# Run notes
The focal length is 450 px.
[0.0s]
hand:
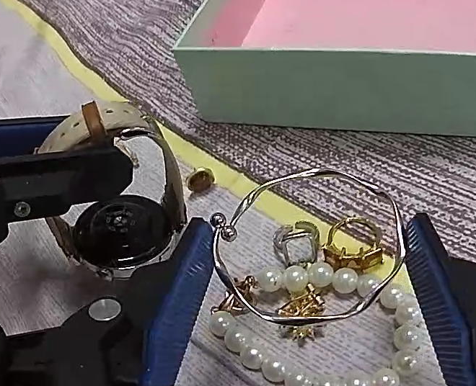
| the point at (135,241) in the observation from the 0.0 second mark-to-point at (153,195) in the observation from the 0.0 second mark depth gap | 6.3 centimeters |
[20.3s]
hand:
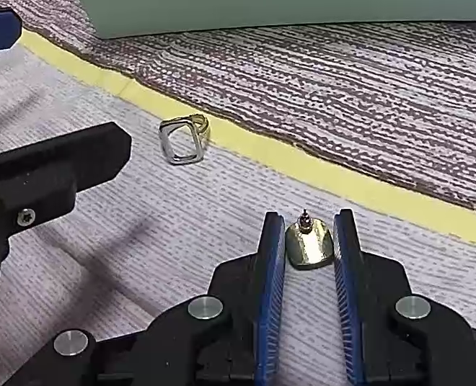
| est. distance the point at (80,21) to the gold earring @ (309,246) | 17.7 centimeters |
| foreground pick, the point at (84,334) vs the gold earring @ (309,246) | the point at (84,334) |
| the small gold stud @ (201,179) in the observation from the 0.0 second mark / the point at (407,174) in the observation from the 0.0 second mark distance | 9.3 centimeters |
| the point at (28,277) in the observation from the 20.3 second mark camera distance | 14.2 centimeters |
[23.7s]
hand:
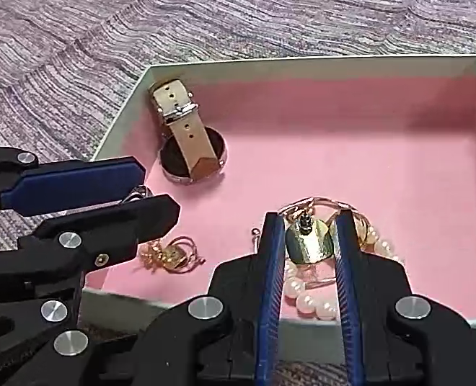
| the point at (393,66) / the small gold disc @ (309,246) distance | 14.1 centimeters |
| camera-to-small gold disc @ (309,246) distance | 12.4 centimeters |
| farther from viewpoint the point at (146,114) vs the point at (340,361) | the point at (146,114) |
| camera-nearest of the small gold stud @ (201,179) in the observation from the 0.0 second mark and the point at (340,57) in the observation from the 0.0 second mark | the point at (340,57) in the observation from the 0.0 second mark |
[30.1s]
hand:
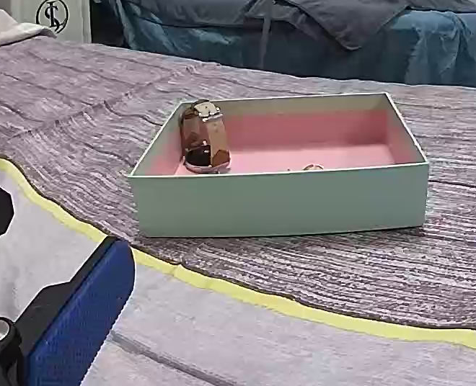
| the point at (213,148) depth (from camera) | 37.8 centimeters |
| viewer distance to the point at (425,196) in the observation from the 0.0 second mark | 17.4 centimeters |
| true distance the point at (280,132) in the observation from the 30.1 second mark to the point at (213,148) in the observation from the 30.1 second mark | 7.4 centimeters |
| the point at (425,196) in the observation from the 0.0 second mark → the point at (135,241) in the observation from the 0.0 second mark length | 11.7 centimeters |
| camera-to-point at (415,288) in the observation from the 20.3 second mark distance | 11.4 centimeters |
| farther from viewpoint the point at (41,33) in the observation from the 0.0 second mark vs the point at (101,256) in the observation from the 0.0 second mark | the point at (41,33) in the observation from the 0.0 second mark |
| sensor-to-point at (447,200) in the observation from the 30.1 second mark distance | 31.2 centimeters |
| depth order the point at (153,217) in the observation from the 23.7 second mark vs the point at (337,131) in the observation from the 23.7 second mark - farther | the point at (337,131) in the observation from the 23.7 second mark |
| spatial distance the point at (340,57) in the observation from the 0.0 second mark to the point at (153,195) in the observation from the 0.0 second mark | 10.8 centimeters |
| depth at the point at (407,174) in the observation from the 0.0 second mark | 18.3 centimeters |
